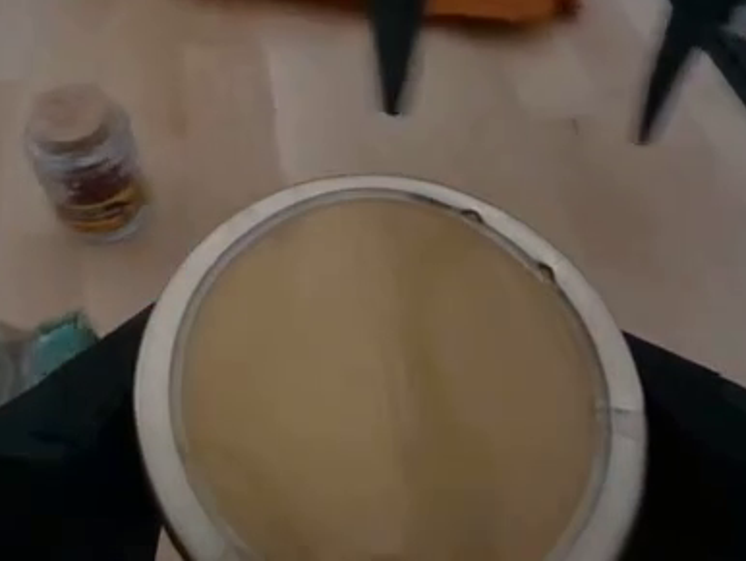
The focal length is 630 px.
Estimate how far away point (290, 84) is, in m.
0.326
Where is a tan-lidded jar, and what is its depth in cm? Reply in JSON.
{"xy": [80, 136], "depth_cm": 22.5}
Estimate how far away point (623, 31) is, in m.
0.355
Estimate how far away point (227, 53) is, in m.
0.339
